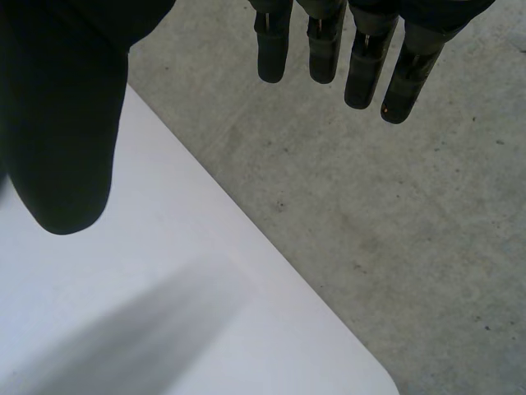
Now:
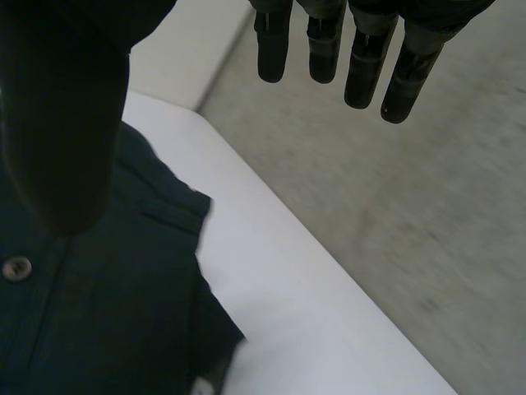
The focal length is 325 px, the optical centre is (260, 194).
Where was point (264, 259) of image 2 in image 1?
[136, 169]
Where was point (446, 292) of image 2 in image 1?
[292, 195]
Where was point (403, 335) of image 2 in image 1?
[260, 230]
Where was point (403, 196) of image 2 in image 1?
[265, 115]
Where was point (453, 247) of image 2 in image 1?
[299, 159]
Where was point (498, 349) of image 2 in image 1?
[322, 233]
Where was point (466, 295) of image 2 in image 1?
[305, 196]
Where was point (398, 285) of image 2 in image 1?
[257, 191]
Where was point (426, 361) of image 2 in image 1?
[274, 248]
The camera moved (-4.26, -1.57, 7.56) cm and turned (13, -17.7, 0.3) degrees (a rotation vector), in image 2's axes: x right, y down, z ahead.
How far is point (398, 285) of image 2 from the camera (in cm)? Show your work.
Same point in image 1: (257, 191)
Lens distortion: small
Corrected for the turn = (257, 191) rotated by (-13, 17.7, -0.3) degrees = (362, 268)
Disparity in x = 362 - 398 = -36 px
Pixels from centre = 362 - 260 = 102 px
Depth = (focal length * move right - pixels from centre * move ahead) / disparity = (325 * (-4.26) - 102 * 7.56) / (-36) = (-1384.5 - 771.12) / (-36) = -2155.62 / (-36) = 59.9 cm
